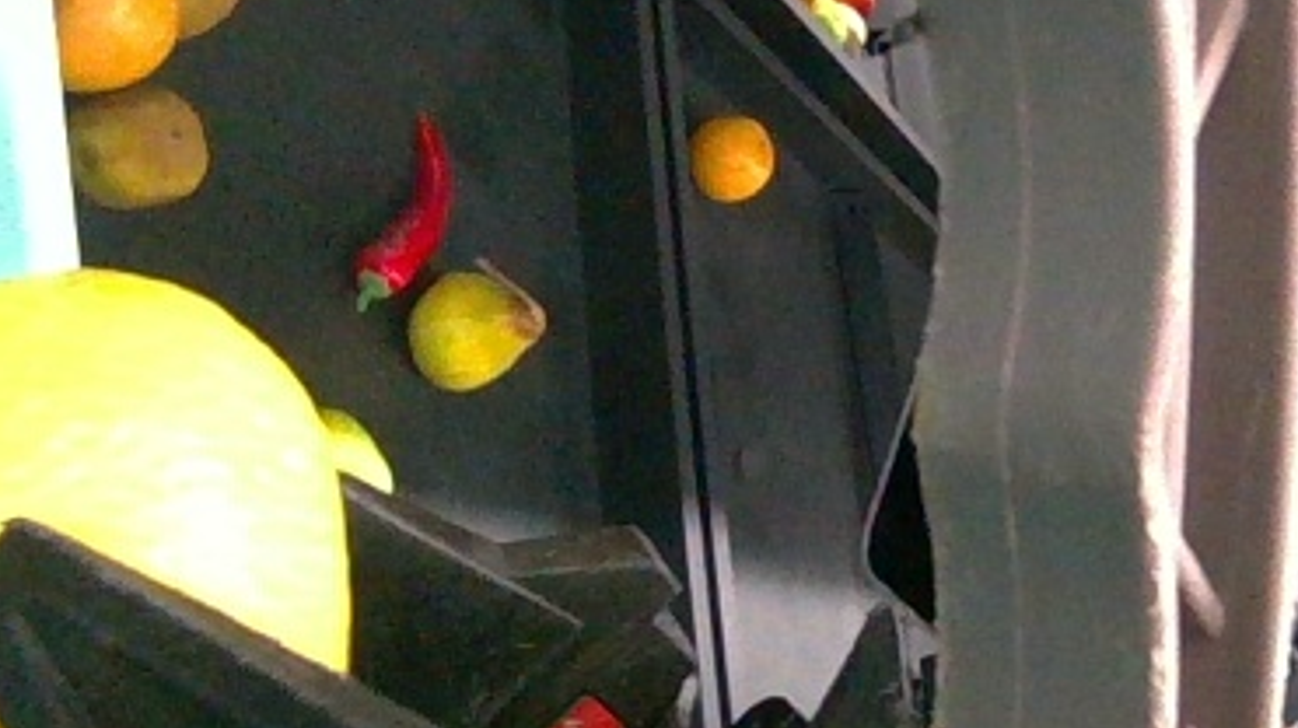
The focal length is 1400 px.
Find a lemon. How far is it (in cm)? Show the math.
Location: (470, 323)
Edges: (423, 374), (512, 285)
Span in pixels = √((512 - 423)² + (374 - 285)²) = 126 px
Physical span ≈ 7.2 cm
Depth = focal length × physical span / span in pixels = 1400 × 7.2 / 126 = 80.0 cm
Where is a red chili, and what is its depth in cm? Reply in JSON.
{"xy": [411, 239], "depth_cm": 80.6}
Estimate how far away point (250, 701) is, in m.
0.114
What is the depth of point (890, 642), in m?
0.094
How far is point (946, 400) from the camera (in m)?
0.061
